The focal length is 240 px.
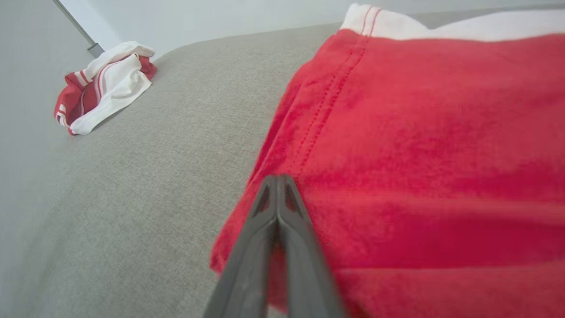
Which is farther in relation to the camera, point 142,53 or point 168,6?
point 168,6

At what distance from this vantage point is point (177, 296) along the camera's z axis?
128mm

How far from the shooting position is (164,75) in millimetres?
373

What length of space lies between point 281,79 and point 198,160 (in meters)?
0.104

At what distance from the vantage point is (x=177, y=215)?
16.3 cm

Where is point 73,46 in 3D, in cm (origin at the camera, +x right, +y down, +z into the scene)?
(-74.0, -39.8, 85.1)

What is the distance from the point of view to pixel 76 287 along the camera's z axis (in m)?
0.165

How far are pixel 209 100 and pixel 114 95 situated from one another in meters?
0.190

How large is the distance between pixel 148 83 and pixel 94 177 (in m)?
0.178

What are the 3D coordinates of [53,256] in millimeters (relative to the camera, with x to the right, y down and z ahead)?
(-206, 87, 203)

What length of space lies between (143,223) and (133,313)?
0.201ft

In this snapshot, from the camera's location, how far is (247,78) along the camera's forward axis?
0.251m

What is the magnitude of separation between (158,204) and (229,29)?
575mm

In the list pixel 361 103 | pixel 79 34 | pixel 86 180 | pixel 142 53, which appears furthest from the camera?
pixel 79 34

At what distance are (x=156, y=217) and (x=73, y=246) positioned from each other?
9.7 cm

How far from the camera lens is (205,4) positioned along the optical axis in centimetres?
60.3

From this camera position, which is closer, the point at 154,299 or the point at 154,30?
the point at 154,299

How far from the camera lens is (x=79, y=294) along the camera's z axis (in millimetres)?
160

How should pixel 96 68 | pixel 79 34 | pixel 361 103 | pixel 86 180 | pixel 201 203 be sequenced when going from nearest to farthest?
pixel 361 103 < pixel 201 203 < pixel 86 180 < pixel 96 68 < pixel 79 34

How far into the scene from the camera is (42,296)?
0.177m

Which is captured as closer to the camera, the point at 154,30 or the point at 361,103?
the point at 361,103

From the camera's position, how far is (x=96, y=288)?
15.6 cm

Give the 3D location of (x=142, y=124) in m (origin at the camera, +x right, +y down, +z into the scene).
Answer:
(-0.162, -0.041, 0.280)
